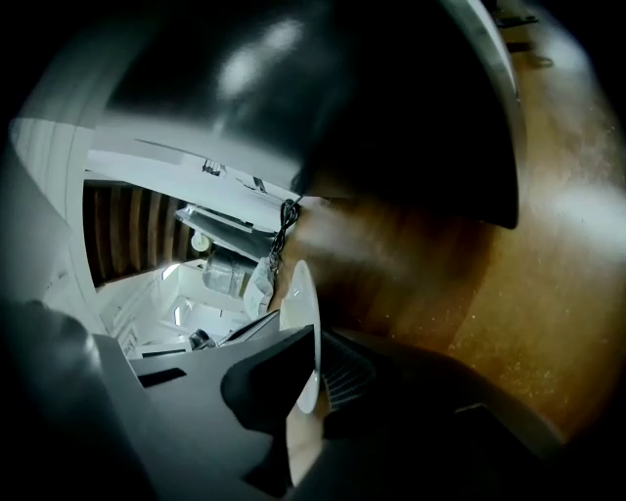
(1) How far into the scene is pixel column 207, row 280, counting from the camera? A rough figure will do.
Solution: That's 230 centimeters.
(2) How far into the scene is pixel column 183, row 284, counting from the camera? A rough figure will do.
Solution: That's 375 centimeters.
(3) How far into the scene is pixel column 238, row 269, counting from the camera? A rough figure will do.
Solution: That's 238 centimeters.
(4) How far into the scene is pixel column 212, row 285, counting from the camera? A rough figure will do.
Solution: That's 235 centimeters.
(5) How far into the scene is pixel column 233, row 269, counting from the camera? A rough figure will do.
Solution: That's 236 centimeters.
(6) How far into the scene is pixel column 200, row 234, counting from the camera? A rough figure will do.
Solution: That's 100 centimeters.
